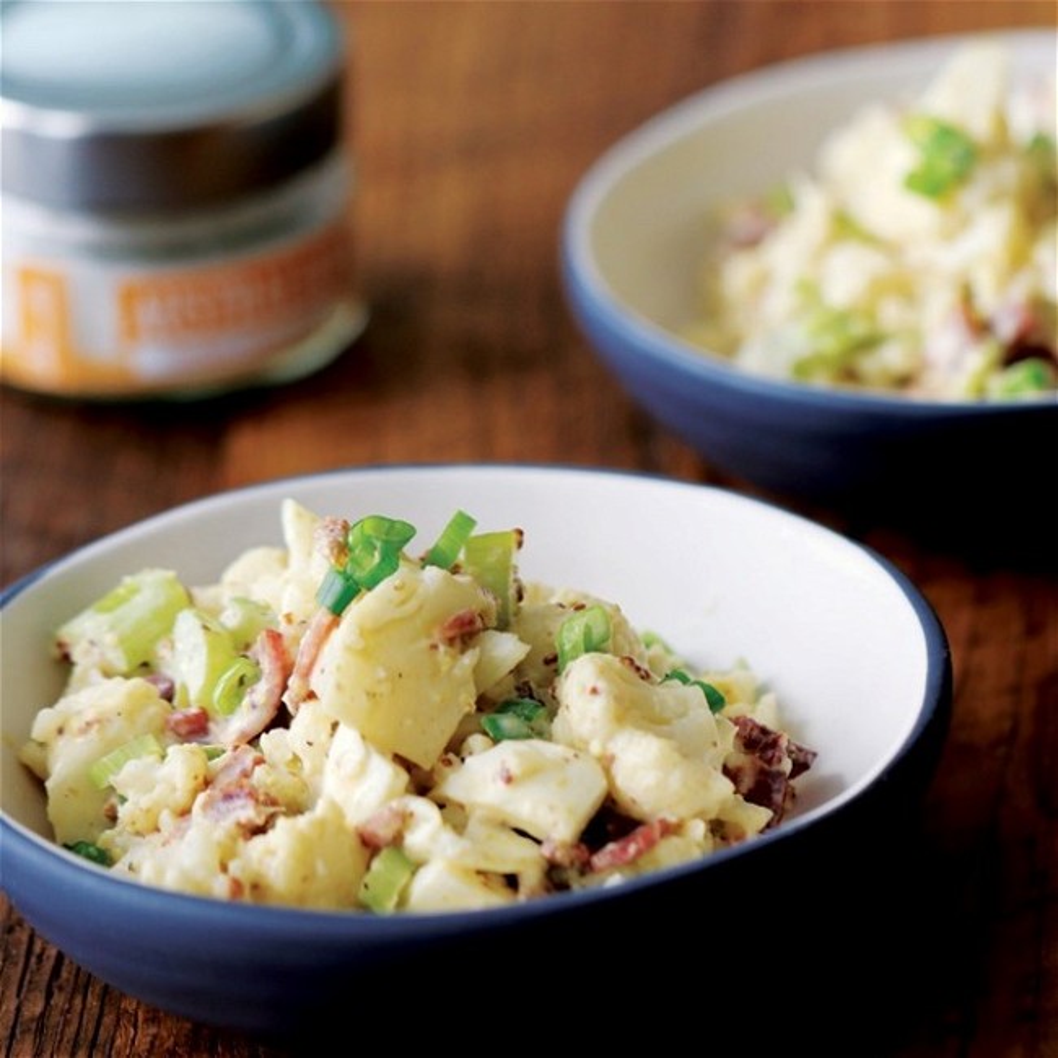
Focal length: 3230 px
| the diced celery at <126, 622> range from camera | 59.9 cm |
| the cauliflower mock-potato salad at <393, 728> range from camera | 53.3 cm |
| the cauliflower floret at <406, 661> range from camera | 53.7 cm |
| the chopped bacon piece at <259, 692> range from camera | 56.0 cm |
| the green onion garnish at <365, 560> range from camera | 55.2 cm |
